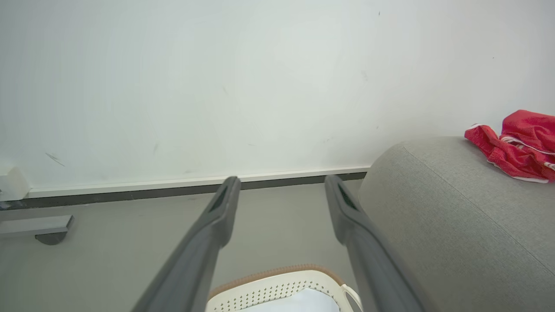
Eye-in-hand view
Pixel (232, 171) or the seat at (442, 216): which one is nearer the camera? seat at (442, 216)
Which lies at the greater depth: pixel (106, 209) or pixel (88, 289)? pixel (106, 209)
Estimate the camera's range to pixel (286, 138). (Unit: cm) 73.5
Which sits closer to the camera, pixel (332, 18) or pixel (309, 167), in this frame? pixel (332, 18)
what depth is pixel (277, 156) at
(Unit: cm) 77.2
Length of the straight line joining pixel (309, 167) and the seat at (442, 216), in cm? 48.0
